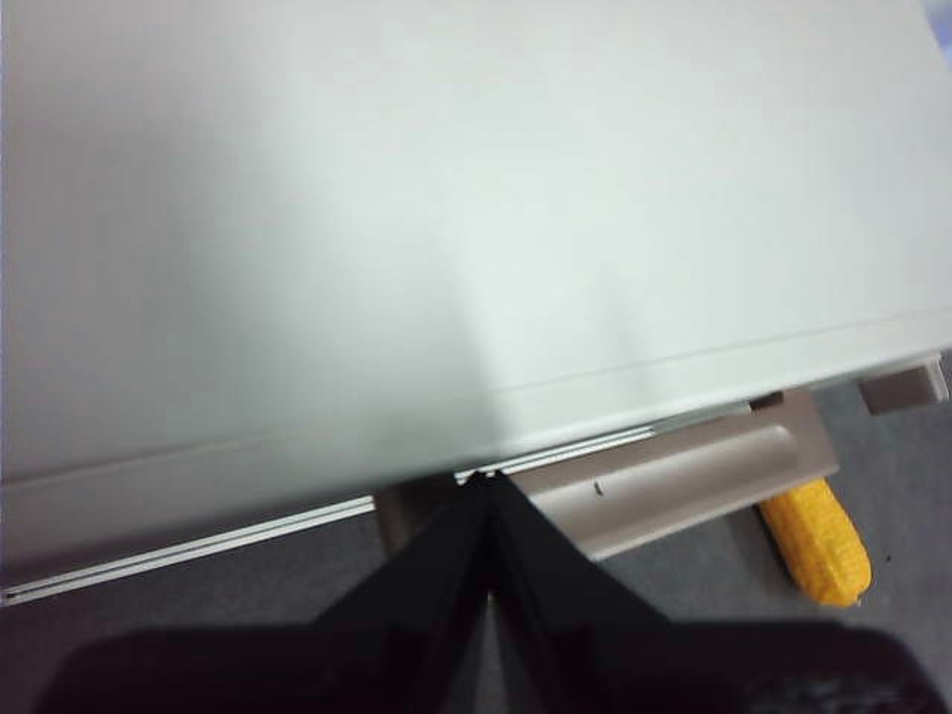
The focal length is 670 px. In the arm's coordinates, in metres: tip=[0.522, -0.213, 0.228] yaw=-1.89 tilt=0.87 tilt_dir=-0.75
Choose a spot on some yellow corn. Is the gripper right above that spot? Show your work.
Yellow corn: at (818, 539)
Going straight down, the gripper lands at: (275, 600)
Offset right in the picture ≈ 0.306 m
Offset up in the picture ≈ 0.041 m
Picture right, in the arm's axes = (cos(yaw), sin(yaw)) = (cos(-1.89), sin(-1.89)) = (-0.314, -0.949)
Picture up, in the arm's axes = (-sin(yaw), cos(yaw)) = (0.949, -0.314)
Move = offset right × picture right + offset up × picture up = 0.306 × (-0.314, -0.949) + 0.041 × (0.949, -0.314) = (-0.057, -0.303) m
Target = tip + move = (0.522, -0.213) + (-0.057, -0.303) = (0.465, -0.516) m
Length of the move = √((-0.057)² + (-0.303)²) = 0.308 m
Lined up (within 0.02 m)? 0.308 ≥ 0.02, so no
